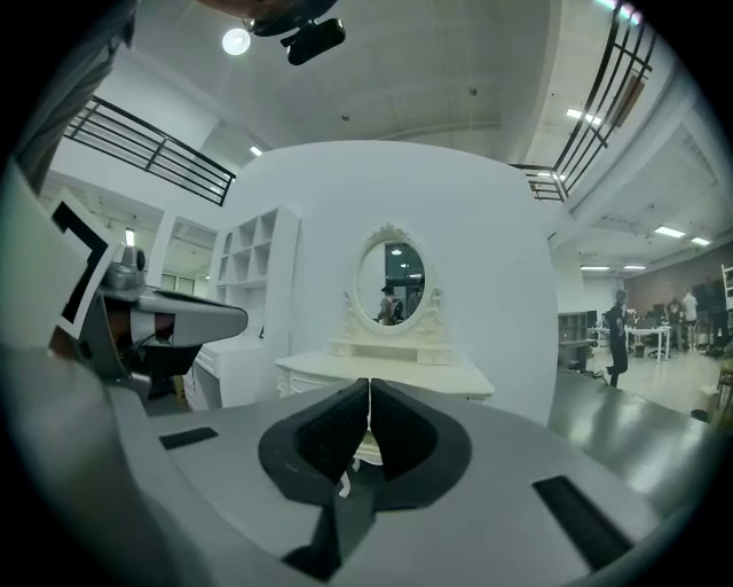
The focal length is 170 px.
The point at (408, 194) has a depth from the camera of 1112 millimetres.
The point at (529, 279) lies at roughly 790 millimetres from the camera.
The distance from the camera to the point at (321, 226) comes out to 1341 millimetres.
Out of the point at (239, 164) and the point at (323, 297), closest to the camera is the point at (323, 297).
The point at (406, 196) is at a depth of 1115 millimetres.
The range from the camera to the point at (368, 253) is 1178 millimetres.
